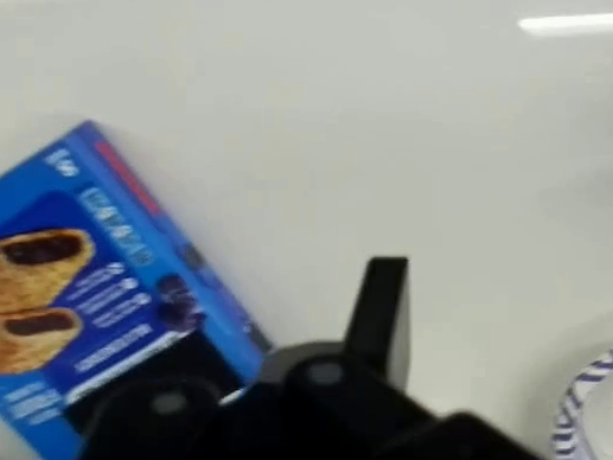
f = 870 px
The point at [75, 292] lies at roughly 51.6 centimeters from the camera.
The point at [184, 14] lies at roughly 49.7 centimeters from the camera.
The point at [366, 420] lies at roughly 10.6 centimeters from the camera.
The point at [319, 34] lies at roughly 49.5 centimeters from the camera.
